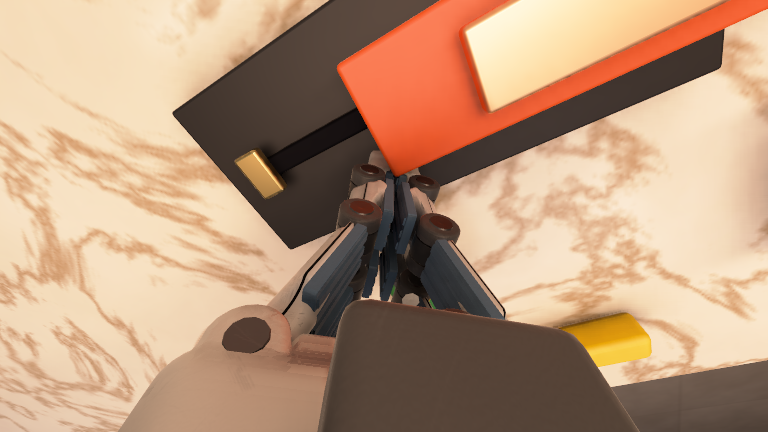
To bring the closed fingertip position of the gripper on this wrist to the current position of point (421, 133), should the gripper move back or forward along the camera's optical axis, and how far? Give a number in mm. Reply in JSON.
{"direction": "back", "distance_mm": 37}

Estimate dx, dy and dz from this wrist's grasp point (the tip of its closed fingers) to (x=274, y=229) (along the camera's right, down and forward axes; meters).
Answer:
(-0.078, 0.015, 0.046)

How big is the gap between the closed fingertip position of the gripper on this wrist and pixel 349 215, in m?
0.06

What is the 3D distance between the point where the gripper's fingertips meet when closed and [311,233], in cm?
7.2

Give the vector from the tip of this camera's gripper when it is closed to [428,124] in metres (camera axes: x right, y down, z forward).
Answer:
(0.017, -0.031, -0.039)

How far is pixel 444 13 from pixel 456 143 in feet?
0.14

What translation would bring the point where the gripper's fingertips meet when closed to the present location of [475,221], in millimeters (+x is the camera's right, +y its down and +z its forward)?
(66, 9, 56)

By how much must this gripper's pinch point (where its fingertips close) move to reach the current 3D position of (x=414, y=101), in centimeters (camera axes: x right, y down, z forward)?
(1.1, -3.8, -4.3)

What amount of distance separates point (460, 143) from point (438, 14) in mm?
45

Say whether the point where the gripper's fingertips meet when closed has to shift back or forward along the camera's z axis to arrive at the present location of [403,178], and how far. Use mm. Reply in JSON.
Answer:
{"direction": "back", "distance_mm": 20}

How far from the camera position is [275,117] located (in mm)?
155

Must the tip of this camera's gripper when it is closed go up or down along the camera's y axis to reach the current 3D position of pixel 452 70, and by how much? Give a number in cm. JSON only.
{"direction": "up", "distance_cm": 4.7}

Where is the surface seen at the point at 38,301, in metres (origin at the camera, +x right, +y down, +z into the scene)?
(-0.350, 0.087, 0.283)

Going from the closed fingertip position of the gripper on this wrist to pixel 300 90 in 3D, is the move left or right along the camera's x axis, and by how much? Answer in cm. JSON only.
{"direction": "left", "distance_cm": 4.5}

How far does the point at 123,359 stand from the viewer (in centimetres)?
33.5

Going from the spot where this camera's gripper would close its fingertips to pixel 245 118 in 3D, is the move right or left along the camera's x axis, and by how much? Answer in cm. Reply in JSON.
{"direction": "left", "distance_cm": 7.8}

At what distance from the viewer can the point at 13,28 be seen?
154 millimetres

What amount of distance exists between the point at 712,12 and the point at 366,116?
0.12 m

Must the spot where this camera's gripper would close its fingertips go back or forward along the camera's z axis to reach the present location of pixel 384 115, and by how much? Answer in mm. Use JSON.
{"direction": "back", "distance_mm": 40}

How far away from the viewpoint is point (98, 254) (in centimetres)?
24.3
